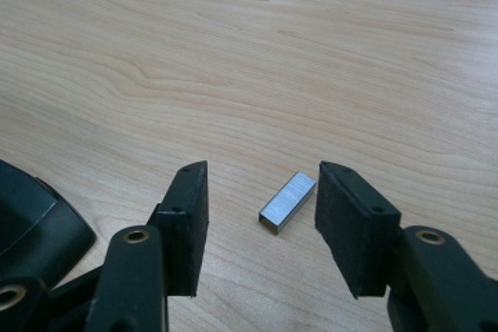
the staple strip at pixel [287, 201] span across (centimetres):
1.3
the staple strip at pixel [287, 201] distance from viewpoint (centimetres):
15.7
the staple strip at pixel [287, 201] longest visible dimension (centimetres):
3.6
